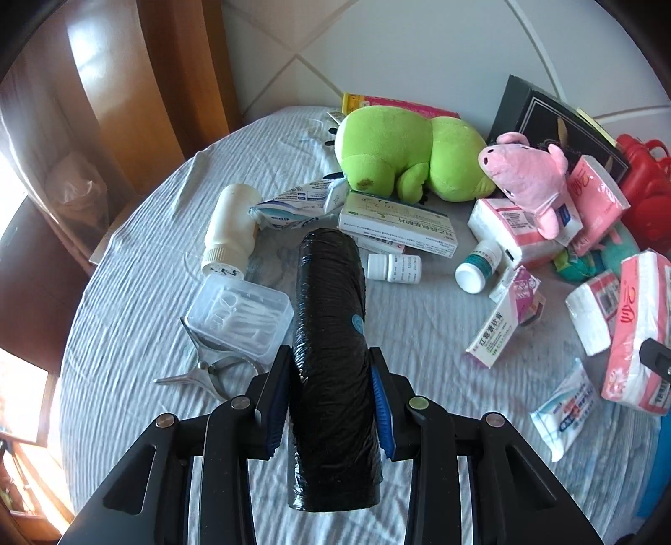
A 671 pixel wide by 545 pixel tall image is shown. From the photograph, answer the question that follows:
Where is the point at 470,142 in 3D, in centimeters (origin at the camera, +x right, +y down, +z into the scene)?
(16.0, -16.5, 23.2)

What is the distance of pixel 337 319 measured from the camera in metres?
0.12

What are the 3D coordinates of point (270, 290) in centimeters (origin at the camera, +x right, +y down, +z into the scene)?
(-5.7, 0.3, 24.0)

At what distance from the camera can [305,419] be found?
89mm

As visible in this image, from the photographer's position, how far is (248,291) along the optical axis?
0.796 feet

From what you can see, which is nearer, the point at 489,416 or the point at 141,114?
the point at 489,416

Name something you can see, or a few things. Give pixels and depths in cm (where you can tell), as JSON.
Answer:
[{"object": "clear plastic box", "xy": [239, 319]}, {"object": "pink pig plush", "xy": [529, 176], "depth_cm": 18.6}, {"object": "white bottle", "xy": [233, 231], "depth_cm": 23.0}, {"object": "green plush", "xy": [403, 151], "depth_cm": 25.6}]

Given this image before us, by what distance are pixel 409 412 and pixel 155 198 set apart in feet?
1.45

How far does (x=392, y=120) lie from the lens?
0.805 ft

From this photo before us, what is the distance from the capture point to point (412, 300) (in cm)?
24.5

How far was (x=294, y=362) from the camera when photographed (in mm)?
106

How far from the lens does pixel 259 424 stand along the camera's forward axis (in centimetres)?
7.1

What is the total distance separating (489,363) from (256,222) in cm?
26.2

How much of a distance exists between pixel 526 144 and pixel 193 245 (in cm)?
44.5

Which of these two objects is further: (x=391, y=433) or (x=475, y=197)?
(x=475, y=197)

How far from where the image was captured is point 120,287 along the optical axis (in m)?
0.25

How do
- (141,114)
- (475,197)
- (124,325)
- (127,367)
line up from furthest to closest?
1. (141,114)
2. (475,197)
3. (124,325)
4. (127,367)
